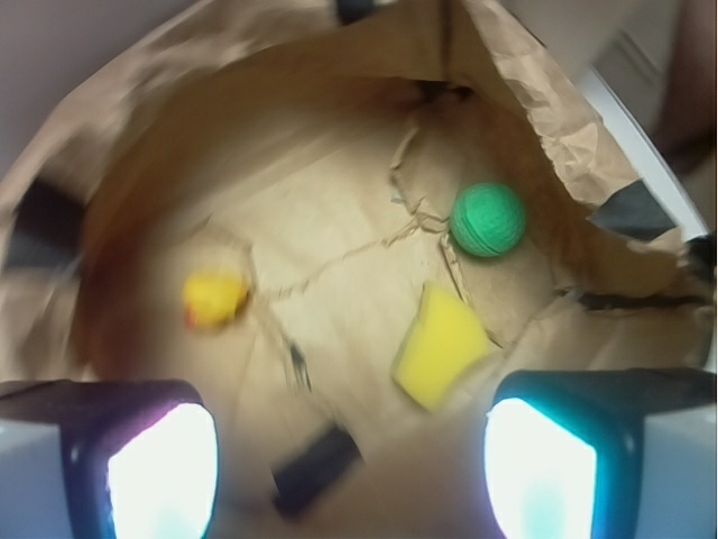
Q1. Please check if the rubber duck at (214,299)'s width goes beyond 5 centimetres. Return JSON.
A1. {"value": false}

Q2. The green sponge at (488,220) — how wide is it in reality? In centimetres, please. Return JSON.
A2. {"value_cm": 4.0}

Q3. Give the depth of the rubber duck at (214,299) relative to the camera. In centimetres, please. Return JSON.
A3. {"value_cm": 20.5}

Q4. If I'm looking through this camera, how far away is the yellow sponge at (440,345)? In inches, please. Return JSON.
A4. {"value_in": 7.7}

